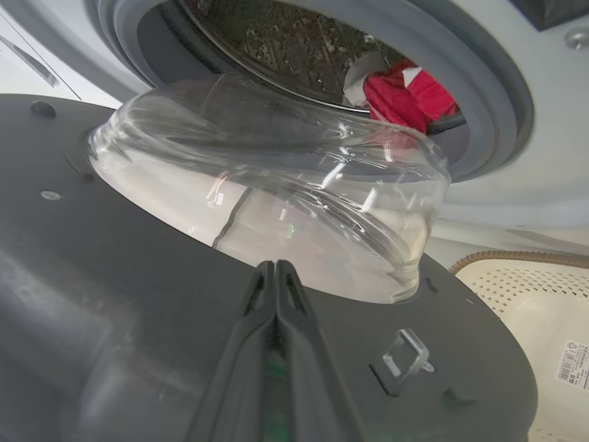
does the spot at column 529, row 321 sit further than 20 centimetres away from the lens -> yes
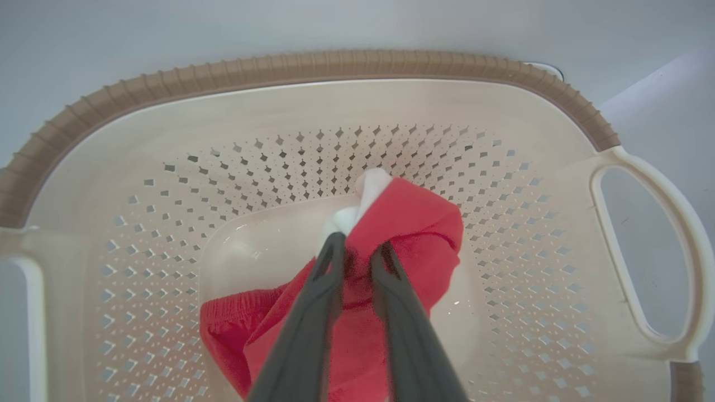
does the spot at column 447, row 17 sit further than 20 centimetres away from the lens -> no
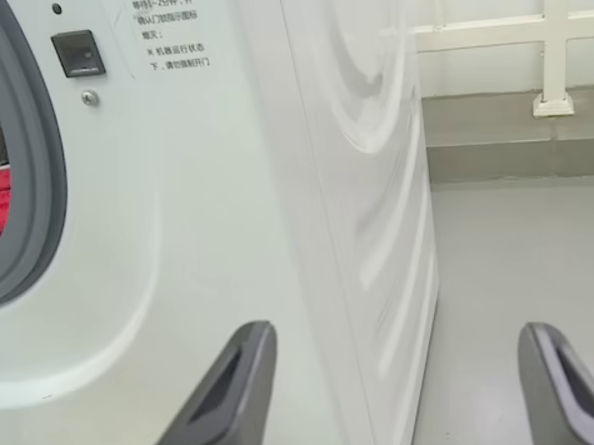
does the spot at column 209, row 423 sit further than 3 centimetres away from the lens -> yes
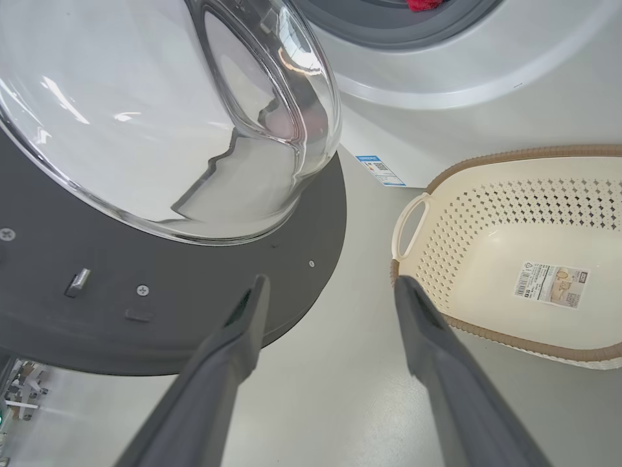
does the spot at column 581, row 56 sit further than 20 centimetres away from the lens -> yes
